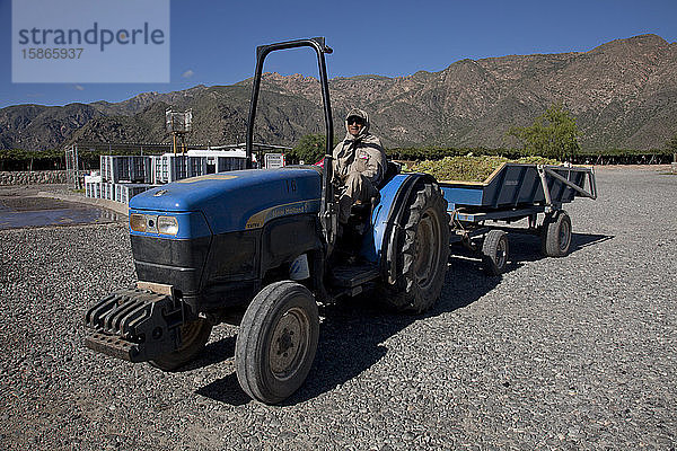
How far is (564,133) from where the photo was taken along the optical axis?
50.7m

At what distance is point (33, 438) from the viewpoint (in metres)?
3.19

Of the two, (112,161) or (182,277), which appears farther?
(112,161)

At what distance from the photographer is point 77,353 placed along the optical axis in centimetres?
447

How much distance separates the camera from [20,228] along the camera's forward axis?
11.6 meters

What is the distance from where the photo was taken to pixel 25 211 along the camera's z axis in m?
15.5

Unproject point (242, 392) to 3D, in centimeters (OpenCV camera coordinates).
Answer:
(-69, 119, 382)

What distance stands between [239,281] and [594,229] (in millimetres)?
9876

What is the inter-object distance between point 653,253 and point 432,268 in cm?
500

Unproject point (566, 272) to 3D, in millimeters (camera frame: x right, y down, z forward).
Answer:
(3193, 654, 7500)

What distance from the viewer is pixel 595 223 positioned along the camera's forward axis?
1221 cm

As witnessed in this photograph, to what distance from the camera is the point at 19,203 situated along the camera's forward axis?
1812 cm

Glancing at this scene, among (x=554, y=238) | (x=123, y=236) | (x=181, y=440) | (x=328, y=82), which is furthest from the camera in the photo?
(x=123, y=236)

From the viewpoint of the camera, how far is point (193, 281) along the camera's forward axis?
332 cm

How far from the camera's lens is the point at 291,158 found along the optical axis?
41625 mm

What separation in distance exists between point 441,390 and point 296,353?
3.54 ft

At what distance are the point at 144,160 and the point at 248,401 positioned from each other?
1509cm

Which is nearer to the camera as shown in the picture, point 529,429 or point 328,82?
point 529,429

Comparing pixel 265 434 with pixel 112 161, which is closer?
pixel 265 434

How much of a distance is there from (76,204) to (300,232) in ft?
52.6

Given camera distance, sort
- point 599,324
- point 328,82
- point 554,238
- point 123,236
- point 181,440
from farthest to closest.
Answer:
point 123,236 > point 554,238 > point 599,324 > point 328,82 > point 181,440

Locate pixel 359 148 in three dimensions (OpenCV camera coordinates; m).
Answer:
(0.20, -0.74, 5.15)

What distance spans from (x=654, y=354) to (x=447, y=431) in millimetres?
2362
